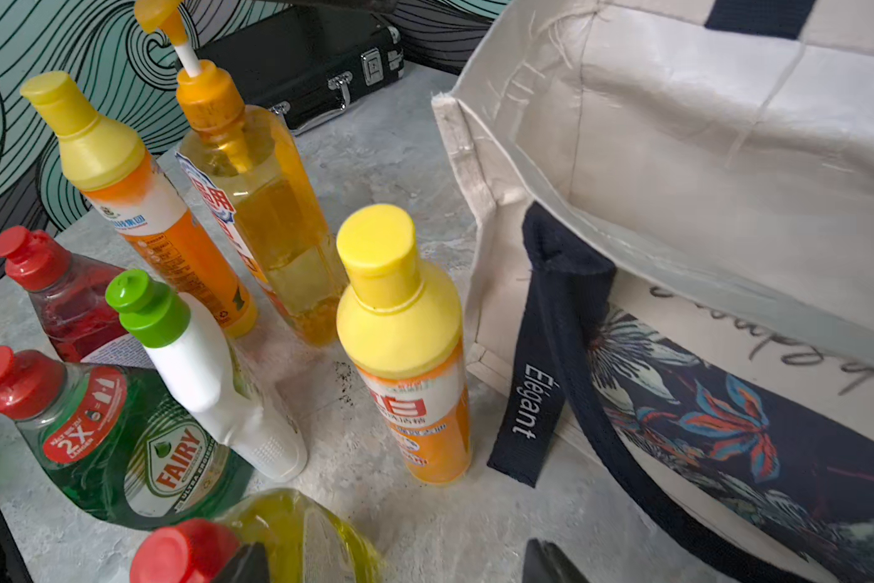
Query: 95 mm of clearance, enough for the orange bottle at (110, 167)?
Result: Yes
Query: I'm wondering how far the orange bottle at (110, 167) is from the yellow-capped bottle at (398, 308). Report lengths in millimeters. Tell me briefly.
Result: It comes to 238 mm.
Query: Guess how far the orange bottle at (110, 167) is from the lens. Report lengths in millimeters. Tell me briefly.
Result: About 274 mm.
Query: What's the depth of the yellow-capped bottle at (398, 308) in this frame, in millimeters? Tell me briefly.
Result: Somewhere near 155 mm.
